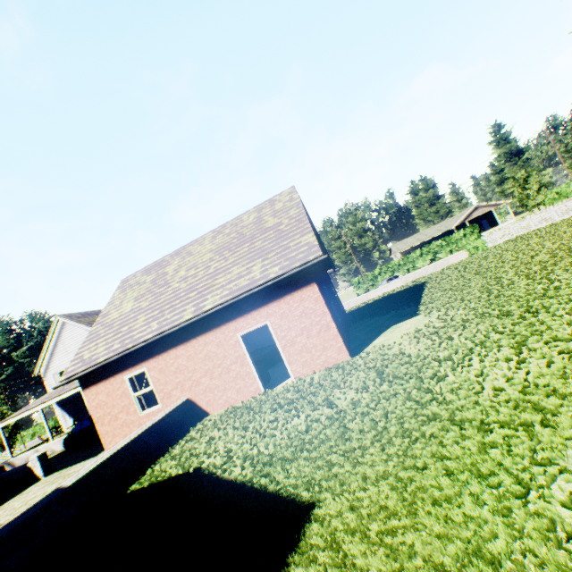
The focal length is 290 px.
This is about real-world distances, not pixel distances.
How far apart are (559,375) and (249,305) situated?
7804 millimetres

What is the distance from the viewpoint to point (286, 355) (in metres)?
9.62

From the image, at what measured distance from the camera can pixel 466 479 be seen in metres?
2.79

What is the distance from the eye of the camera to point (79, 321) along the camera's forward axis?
2944 cm

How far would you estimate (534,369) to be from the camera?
4039mm

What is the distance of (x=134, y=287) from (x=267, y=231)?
804cm

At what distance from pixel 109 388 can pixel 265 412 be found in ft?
24.0

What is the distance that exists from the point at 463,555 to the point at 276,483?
2611mm

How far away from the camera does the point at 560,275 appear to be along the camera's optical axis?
7605 mm

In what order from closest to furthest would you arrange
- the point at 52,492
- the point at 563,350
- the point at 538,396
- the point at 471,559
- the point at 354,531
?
the point at 471,559 → the point at 354,531 → the point at 538,396 → the point at 563,350 → the point at 52,492

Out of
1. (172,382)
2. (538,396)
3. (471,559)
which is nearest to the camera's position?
(471,559)

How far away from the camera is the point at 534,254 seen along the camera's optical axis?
39.1ft

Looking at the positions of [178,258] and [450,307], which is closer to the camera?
[450,307]

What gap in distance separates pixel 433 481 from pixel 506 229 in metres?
29.3

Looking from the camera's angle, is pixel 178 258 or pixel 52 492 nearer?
pixel 52 492

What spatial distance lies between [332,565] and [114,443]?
1170cm

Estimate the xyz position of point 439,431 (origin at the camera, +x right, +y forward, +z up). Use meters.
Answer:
(2.00, 3.74, -1.90)

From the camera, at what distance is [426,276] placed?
2150 cm

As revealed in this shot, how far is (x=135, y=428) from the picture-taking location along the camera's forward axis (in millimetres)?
10906

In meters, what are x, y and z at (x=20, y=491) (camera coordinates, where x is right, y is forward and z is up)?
(-10.65, 11.45, -8.21)

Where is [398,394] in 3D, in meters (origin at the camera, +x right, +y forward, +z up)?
(2.01, 5.13, -1.95)

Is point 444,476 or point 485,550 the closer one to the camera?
point 485,550

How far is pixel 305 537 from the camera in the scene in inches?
117
